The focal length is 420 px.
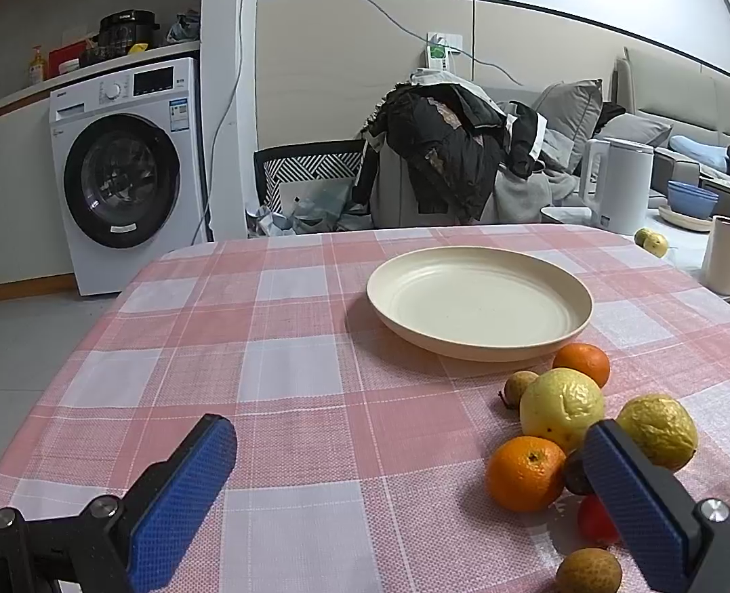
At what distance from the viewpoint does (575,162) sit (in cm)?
178.2

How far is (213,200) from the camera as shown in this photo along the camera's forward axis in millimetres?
1617

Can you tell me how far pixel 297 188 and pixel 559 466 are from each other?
238.0 centimetres

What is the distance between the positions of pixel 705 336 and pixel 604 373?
0.719 feet

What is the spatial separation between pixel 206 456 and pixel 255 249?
564 mm

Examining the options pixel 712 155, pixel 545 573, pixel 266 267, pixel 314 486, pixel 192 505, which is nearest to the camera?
pixel 192 505

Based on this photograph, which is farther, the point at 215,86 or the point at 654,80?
the point at 654,80

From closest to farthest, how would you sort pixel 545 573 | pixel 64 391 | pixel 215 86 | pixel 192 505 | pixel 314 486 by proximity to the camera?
pixel 192 505
pixel 545 573
pixel 314 486
pixel 64 391
pixel 215 86

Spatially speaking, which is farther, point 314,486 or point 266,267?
point 266,267

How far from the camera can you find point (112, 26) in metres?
1.435

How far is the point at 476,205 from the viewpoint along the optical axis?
1489 mm

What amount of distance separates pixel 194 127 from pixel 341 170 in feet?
3.682

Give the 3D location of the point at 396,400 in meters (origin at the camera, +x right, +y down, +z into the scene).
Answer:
(0.024, 0.081, 0.318)

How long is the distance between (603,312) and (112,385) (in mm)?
534

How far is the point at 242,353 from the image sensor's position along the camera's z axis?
14.96 inches

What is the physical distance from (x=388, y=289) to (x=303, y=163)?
2.098m

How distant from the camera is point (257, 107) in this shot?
220.3 centimetres

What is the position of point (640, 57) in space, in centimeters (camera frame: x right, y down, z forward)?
(187.8, -170.1, 208.6)

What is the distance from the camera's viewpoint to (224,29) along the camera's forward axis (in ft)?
4.274

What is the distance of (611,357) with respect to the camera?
354 millimetres

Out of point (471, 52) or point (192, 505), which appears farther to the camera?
point (471, 52)

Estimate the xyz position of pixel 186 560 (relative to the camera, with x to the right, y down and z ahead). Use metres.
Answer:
(-0.113, 0.157, 0.198)

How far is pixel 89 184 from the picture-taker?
1.390 m
